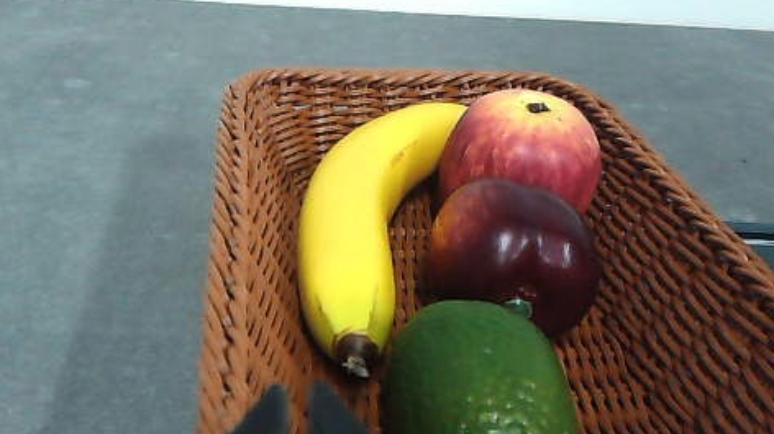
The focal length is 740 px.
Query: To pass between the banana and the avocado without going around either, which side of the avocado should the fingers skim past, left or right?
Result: left
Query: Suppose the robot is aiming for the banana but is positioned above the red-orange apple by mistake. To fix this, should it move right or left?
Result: left
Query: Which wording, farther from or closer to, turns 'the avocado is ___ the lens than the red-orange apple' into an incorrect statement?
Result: farther from
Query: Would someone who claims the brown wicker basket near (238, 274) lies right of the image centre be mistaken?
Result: yes
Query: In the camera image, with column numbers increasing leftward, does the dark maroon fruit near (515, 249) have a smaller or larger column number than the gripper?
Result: smaller
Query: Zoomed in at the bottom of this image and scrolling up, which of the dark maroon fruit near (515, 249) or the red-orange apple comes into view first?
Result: the dark maroon fruit
